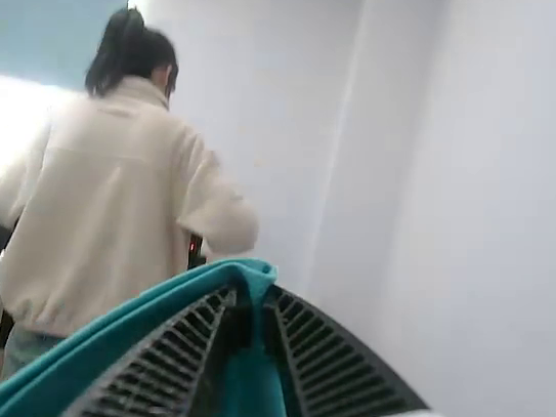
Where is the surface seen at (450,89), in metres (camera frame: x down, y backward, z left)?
(-0.325, -1.276, -0.471)

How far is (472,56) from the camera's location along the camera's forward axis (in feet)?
3.946

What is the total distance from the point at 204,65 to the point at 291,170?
1.894 ft

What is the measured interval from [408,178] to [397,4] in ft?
2.274

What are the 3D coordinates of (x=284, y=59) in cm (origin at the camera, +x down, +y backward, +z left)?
(-62.2, -195.6, -2.6)

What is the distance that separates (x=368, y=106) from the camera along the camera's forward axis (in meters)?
1.767

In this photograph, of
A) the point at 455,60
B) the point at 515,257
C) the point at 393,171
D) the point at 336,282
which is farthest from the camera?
the point at 336,282

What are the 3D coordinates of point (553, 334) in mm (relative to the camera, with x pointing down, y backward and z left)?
(215, -794, -471)

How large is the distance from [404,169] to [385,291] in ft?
1.232

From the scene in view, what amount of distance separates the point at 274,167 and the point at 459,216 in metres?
0.962

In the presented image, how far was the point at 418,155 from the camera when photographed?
1368 mm

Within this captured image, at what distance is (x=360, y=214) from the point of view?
5.449 ft

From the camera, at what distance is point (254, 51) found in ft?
6.441

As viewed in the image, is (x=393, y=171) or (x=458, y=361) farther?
(x=393, y=171)

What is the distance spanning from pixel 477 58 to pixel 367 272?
2.366 ft

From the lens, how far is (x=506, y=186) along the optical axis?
986 mm

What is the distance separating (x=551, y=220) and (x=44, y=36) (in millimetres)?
2105

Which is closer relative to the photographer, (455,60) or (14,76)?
(455,60)

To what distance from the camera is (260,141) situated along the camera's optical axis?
196.0cm

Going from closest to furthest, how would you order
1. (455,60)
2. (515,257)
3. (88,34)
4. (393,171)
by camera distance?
(515,257) < (455,60) < (393,171) < (88,34)

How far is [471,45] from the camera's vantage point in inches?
47.92

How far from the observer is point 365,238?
5.234 feet

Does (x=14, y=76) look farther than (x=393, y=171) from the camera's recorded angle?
Yes
